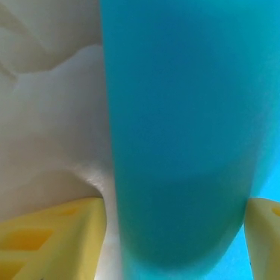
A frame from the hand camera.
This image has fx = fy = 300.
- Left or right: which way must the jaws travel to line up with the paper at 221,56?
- Right.
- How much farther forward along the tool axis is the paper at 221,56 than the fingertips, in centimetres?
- 1.0 centimetres.
